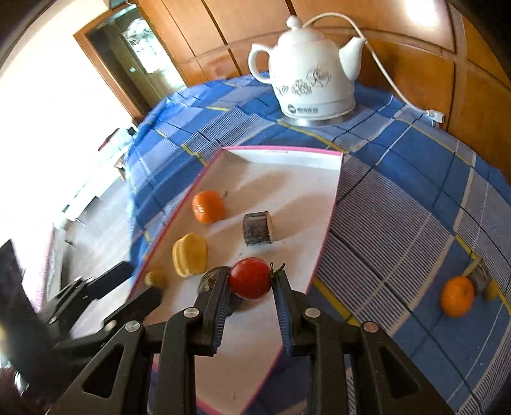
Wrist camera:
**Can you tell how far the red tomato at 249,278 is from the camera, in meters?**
approximately 0.107 meters

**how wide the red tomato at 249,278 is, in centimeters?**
approximately 2.4 centimeters

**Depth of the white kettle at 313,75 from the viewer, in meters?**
approximately 0.220 meters

